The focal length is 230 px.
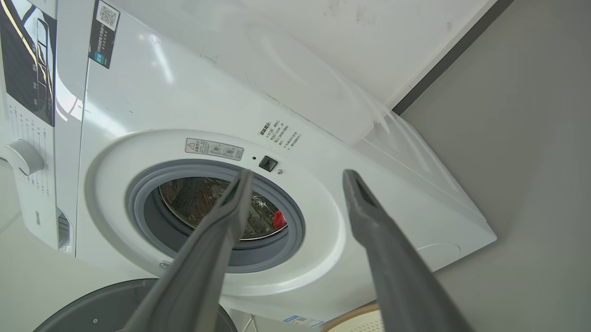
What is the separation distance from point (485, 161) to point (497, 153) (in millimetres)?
31

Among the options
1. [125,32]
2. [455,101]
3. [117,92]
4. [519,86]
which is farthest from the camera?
[455,101]

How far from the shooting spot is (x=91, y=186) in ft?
1.254

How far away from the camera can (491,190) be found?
0.504 metres

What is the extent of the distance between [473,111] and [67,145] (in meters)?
0.907

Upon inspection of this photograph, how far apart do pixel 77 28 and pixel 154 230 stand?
387 mm

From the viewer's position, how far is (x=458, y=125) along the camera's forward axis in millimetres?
660

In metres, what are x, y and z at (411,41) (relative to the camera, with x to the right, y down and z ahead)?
(0.394, -0.408, 0.753)

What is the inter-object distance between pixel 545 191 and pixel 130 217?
0.808 metres

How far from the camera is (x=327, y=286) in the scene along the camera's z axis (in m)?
0.549

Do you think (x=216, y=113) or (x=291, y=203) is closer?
(x=216, y=113)

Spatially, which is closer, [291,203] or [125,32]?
[125,32]

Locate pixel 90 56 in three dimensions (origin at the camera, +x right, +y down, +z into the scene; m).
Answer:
(-0.225, -0.119, 0.242)

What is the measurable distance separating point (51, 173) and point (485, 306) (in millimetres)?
815

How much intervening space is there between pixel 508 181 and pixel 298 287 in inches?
21.05

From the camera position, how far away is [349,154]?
309 mm

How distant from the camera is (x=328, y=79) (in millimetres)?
544

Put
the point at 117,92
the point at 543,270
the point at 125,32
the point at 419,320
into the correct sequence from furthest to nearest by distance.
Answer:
1. the point at 543,270
2. the point at 117,92
3. the point at 125,32
4. the point at 419,320

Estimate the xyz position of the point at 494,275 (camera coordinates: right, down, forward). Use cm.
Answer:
(39.3, 22.3, 42.7)

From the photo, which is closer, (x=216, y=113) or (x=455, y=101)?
(x=216, y=113)

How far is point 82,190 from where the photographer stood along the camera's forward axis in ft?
1.235

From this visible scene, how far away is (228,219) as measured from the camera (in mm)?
83

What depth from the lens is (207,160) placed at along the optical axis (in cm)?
35.1
